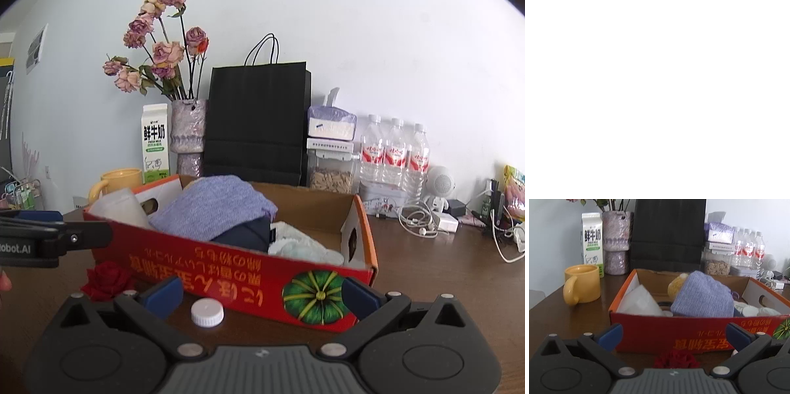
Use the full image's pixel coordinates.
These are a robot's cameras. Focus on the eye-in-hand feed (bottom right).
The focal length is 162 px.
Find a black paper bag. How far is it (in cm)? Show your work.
Pixel: (668, 230)
Opposite edges: (632, 229), (704, 233)
Apparent size = sqrt((704 - 632)^2 + (233 - 229)^2) = 72 px
True size: about 25.4 cm
Distance = focal length * true size / apparent size = 162 * 25.4 / 72 = 57.2 cm
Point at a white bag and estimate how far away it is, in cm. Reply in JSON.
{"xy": [641, 300], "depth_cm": 21.9}
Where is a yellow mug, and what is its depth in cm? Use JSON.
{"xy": [581, 283], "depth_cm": 32.9}
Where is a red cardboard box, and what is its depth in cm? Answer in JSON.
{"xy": [697, 335], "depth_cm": 21.1}
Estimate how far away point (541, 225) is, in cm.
58.1
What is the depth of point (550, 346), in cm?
6.9
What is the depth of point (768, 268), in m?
0.67
